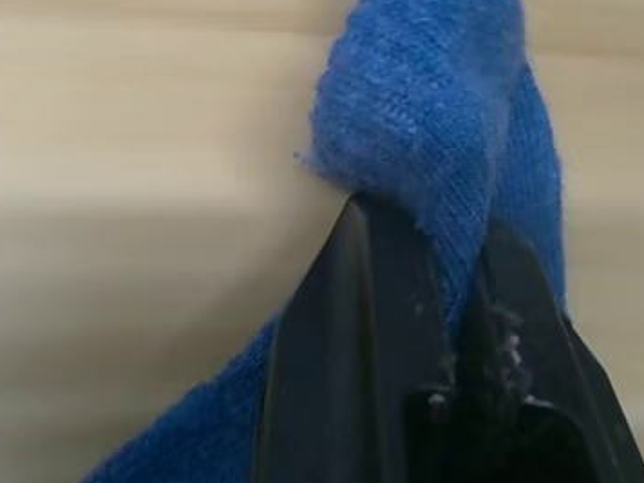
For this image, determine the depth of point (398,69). 0.084 m
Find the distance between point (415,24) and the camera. 0.088 m
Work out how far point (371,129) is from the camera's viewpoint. 0.082 m
